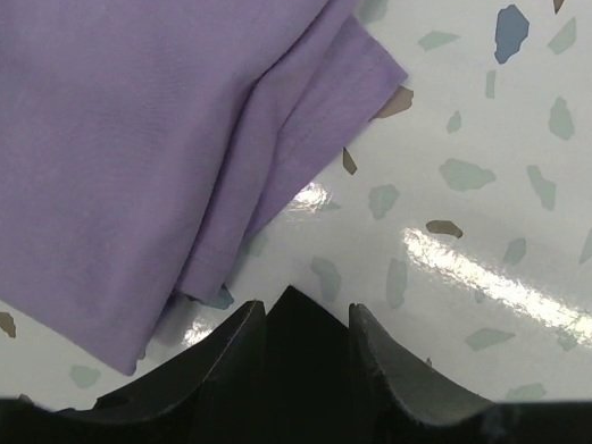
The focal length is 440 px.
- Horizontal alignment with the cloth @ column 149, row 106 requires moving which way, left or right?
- left
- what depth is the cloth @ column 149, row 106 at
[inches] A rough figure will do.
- 6 inches
